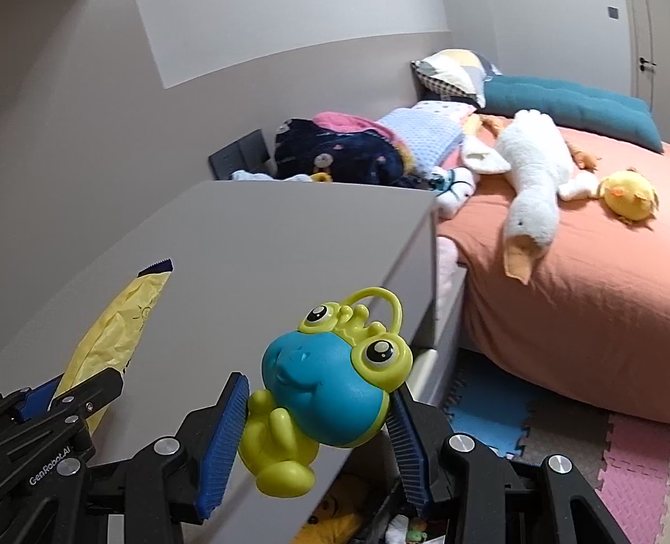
Operator: How much deeper does the point at (532, 119) sit in the image than the point at (533, 238)?
Robot: ~32.8 cm
Operator: Guess how far the point at (443, 476) is from the lens.
Robot: ~6.6 cm
Operator: i need the depth for the point at (382, 313)
Robot: ~32.7 cm
